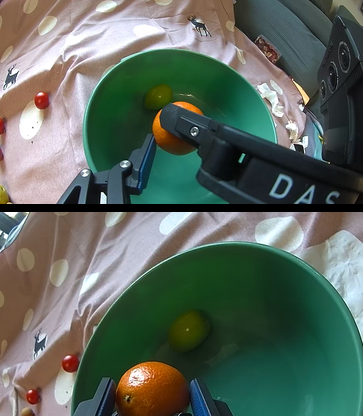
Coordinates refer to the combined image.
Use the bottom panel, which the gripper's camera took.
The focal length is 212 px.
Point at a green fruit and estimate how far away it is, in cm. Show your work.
Position in the image: (187, 330)
Edges: (171, 348), (204, 315)
Size in the image = sqrt((204 - 171)^2 + (348 - 315)^2) = 47 px
Actual size ≈ 4.5 cm
Depth = focal length * actual size / size in the image = 212 * 4.5 / 47 = 20.3 cm
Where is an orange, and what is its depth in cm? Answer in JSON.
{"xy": [151, 395], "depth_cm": 10.2}
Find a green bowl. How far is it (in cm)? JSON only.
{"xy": [326, 306], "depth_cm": 8.8}
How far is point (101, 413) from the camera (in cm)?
8.6
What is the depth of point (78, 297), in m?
0.41
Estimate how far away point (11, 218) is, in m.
0.88
